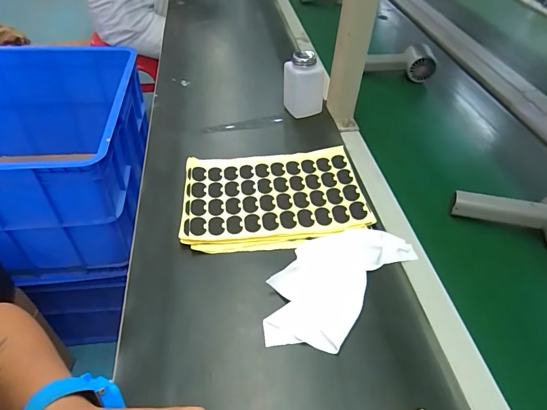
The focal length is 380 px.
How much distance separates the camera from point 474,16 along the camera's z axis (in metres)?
1.13

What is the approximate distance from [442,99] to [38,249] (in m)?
0.88

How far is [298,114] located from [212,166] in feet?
0.64

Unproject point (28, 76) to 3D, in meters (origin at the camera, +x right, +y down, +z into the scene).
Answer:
(-0.645, -0.338, 0.986)

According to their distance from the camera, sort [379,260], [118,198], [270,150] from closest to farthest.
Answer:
[379,260] < [270,150] < [118,198]

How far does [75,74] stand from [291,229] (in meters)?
0.85

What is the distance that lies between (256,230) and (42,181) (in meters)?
0.45

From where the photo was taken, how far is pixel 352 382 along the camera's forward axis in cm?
33.7

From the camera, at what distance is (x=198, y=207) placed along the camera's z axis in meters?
0.48

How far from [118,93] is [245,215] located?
528 mm

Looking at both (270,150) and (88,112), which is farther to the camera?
(88,112)

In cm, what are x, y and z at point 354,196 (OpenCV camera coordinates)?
(10.5, -1.2, 48.6)

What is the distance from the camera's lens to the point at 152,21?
1.44m

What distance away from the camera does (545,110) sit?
680 mm

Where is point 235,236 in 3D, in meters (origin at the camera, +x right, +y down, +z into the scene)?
(-0.045, 0.037, 0.448)

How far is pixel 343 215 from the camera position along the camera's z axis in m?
0.47

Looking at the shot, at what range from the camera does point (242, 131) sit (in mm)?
619

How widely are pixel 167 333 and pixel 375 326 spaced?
20.7 cm

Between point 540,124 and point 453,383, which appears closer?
point 453,383

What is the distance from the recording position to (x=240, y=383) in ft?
1.12

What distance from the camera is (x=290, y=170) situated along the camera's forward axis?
0.54 m

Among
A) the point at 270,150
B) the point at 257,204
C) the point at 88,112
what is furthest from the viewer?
the point at 88,112

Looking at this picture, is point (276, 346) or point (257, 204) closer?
point (276, 346)
